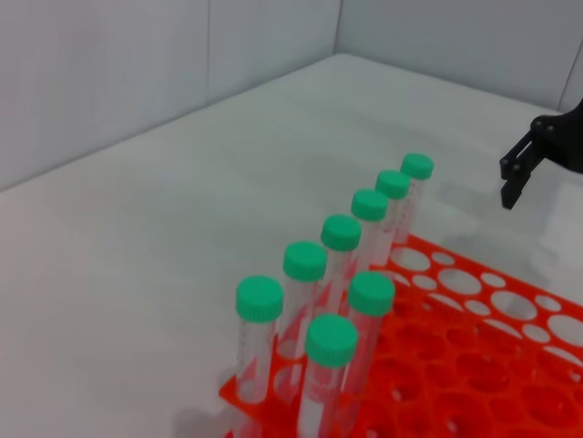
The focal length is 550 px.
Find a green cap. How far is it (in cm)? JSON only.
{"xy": [332, 337], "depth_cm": 22.5}
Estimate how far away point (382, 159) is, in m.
0.653
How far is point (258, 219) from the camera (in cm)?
51.0
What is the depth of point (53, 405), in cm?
32.0
